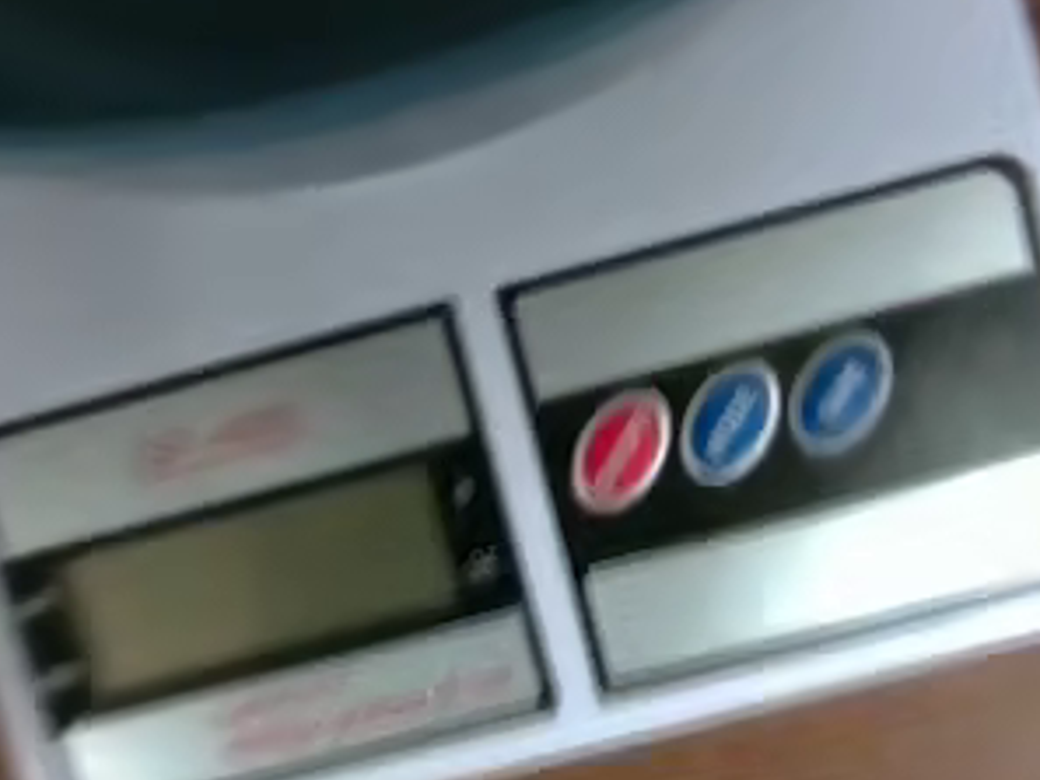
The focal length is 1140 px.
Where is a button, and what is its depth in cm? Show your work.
Pixel: (733, 424)
Opposite edges: (730, 365), (730, 484)
Span in the image = 484 − 365 = 119 px
Real span ≈ 1.5 cm
Depth = focal length × real span / span in the image = 1140 × 1.5 / 119 = 14.4 cm
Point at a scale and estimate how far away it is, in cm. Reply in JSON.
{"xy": [779, 554], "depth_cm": 14.9}
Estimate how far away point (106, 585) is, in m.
0.153
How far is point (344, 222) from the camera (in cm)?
14.7
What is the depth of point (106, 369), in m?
0.150
